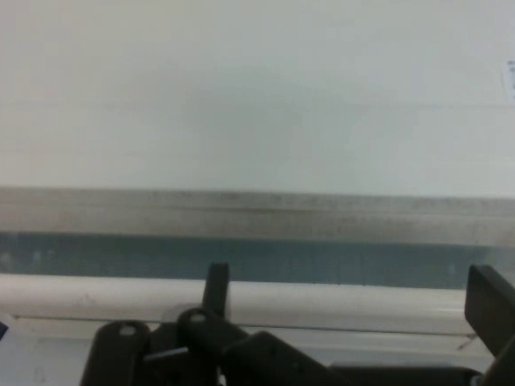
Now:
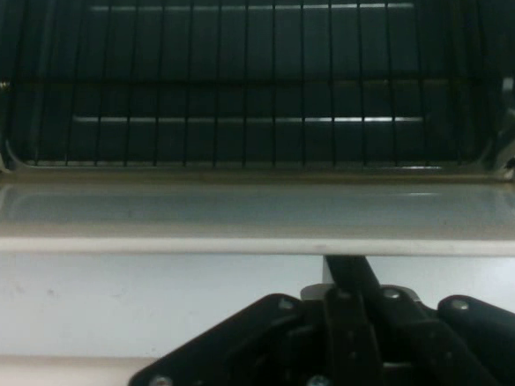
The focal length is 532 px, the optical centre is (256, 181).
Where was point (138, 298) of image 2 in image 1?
out of view
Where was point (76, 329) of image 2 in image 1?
out of view
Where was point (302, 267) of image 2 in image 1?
out of view
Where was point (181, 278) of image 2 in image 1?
out of view
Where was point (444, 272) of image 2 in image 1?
out of view
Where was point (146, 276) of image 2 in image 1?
out of view
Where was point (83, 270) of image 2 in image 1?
out of view
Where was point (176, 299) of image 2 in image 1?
out of view
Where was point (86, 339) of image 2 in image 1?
out of view
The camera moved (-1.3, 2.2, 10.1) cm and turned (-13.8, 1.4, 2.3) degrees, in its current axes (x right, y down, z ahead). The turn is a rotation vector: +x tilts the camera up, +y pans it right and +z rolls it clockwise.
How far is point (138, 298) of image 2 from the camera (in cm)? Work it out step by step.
Match in image 1: out of view, so can't triangulate
Depth ≈ 42.3 cm
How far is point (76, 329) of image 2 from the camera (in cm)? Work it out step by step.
Match in image 1: out of view, so can't triangulate
Depth ≈ 41.9 cm
